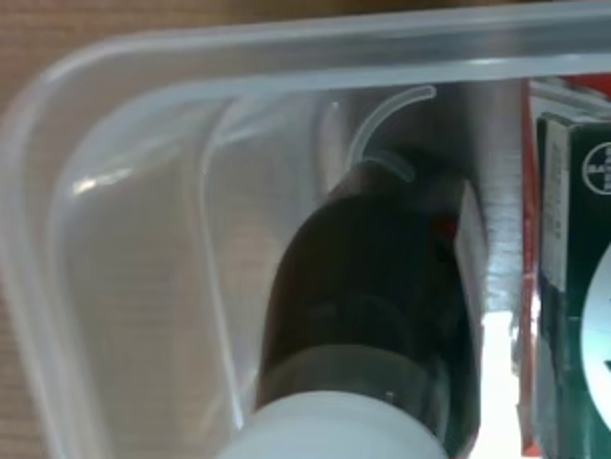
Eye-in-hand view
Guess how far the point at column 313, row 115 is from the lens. About 164 millimeters.
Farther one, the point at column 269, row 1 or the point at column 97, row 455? The point at column 97, row 455 is further away.
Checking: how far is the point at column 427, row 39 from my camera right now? It's 152 millimeters away.
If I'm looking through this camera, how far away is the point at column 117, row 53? The camera is 171 millimeters from the point at column 117, row 53.
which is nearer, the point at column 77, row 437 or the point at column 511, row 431 the point at column 511, row 431
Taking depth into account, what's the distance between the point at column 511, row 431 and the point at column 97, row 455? I'd say 128 millimeters.
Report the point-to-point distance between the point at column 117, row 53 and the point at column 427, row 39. Just about 75 millimeters.
